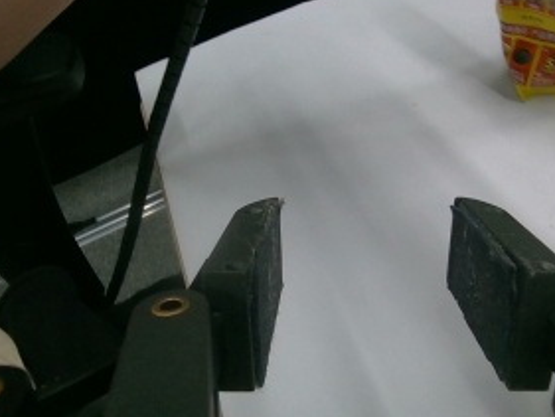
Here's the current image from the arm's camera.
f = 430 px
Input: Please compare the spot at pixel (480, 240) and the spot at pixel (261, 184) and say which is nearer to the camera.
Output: spot at pixel (480, 240)
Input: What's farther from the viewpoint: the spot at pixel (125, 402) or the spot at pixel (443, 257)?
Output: spot at pixel (443, 257)
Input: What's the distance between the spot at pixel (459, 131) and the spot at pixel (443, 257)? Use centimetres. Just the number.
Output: 9.8
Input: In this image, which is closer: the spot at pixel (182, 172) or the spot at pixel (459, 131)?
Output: spot at pixel (459, 131)
